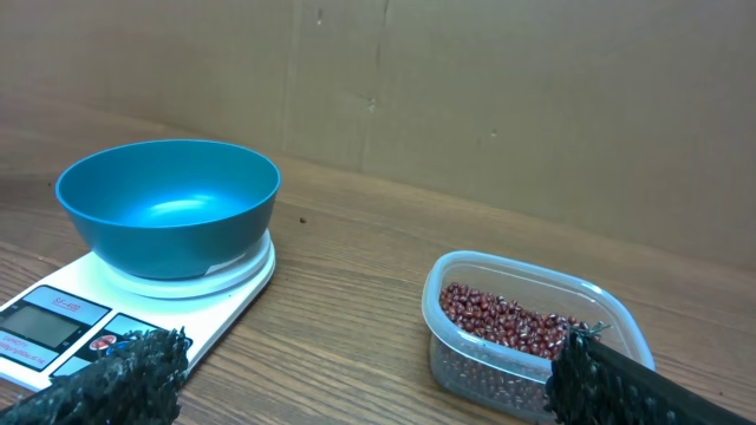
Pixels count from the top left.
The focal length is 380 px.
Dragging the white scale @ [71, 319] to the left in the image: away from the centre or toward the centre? away from the centre
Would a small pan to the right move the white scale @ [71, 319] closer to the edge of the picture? yes
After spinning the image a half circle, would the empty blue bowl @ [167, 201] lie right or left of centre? right
